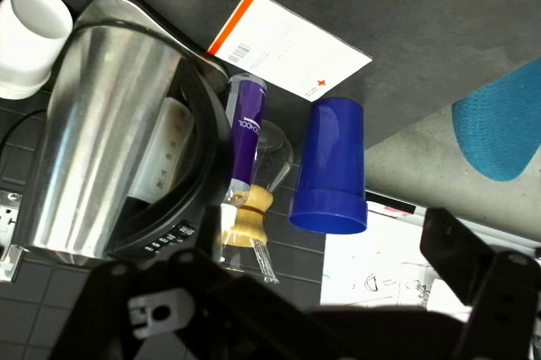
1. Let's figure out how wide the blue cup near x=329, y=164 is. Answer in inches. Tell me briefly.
The blue cup near x=329, y=164 has a width of 2.7 inches.
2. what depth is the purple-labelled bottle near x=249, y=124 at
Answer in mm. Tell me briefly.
In camera coordinates, the purple-labelled bottle near x=249, y=124 has a depth of 399 millimeters.
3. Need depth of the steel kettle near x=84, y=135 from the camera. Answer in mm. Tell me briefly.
The range from the camera to the steel kettle near x=84, y=135 is 333 millimeters.
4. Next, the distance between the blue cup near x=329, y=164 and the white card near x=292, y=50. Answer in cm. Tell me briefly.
distance from the blue cup near x=329, y=164 to the white card near x=292, y=50 is roughly 12.7 centimeters
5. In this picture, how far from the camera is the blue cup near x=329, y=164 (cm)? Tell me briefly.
The distance between the lens and the blue cup near x=329, y=164 is 40.4 centimeters.
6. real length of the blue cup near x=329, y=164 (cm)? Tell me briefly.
The real-world length of the blue cup near x=329, y=164 comes to approximately 16.4 centimeters.
